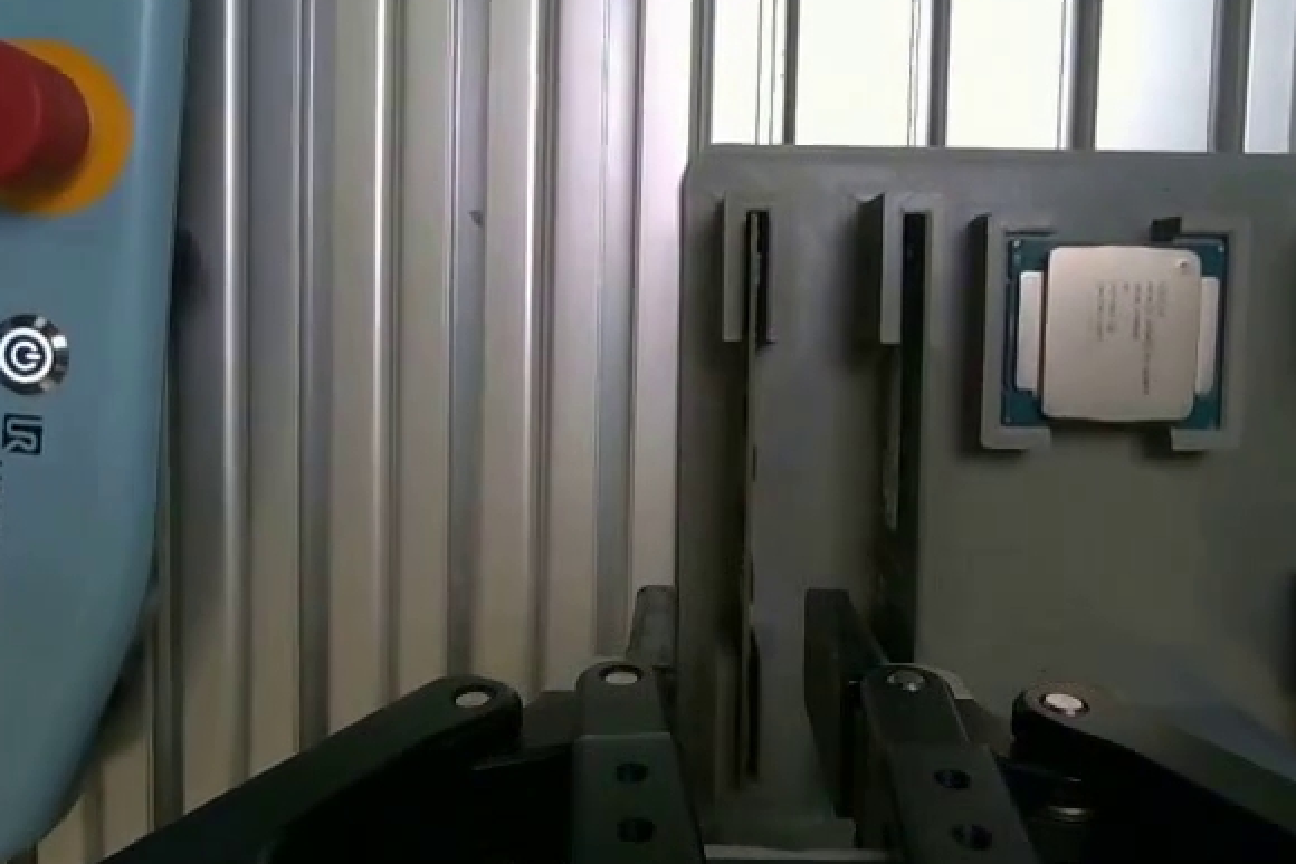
Can you estimate how wide the square silver processor actually is? Answer in a sentence. The width across the square silver processor works out to 3.8 centimeters.
